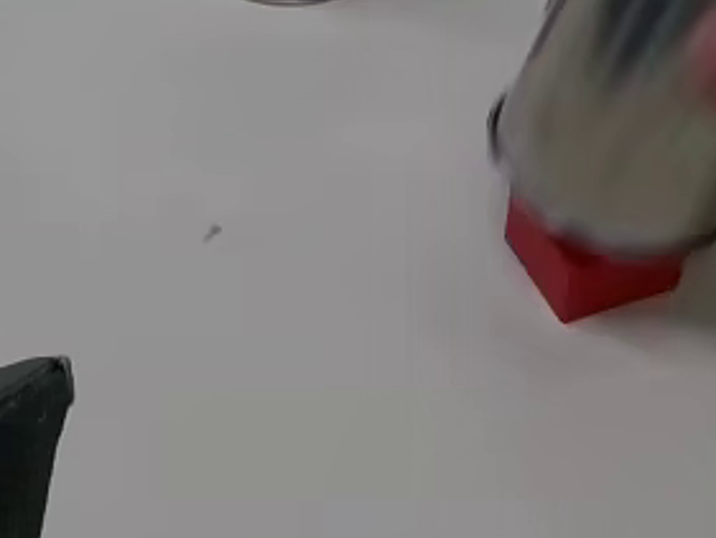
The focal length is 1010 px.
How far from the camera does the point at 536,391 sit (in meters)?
0.224

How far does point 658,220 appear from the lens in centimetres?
21.3

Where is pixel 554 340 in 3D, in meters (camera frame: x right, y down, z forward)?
(0.045, 0.017, 0.234)

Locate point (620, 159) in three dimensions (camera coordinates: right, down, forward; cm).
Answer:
(5.3, -2.2, 20.6)

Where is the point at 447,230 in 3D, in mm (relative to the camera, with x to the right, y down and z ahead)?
(22, -10, 258)

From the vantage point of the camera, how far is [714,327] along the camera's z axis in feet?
0.771

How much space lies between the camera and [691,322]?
0.236 m

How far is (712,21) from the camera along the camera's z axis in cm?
17.3

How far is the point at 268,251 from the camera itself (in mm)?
254

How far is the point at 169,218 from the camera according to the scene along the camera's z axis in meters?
0.262

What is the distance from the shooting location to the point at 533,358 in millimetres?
231

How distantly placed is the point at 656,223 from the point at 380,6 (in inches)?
5.90

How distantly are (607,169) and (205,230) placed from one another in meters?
0.103

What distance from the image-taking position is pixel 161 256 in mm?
252
